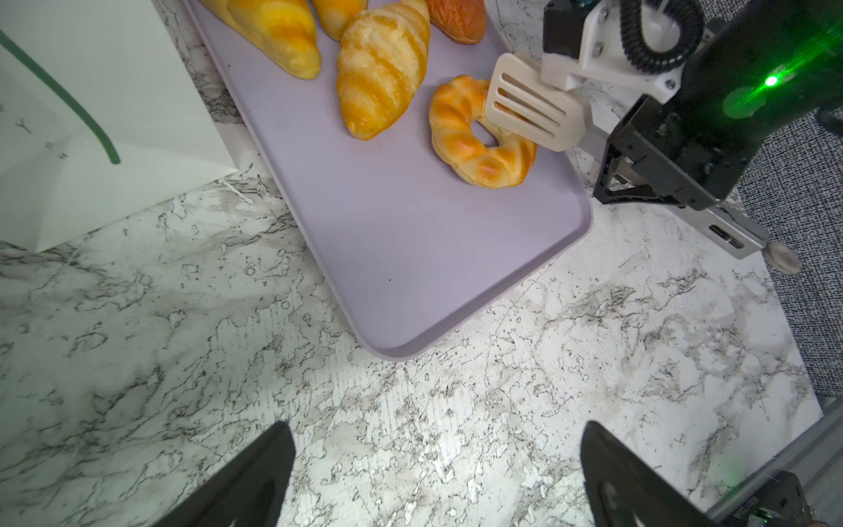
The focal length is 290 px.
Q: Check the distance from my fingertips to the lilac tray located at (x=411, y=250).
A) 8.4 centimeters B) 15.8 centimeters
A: B) 15.8 centimeters
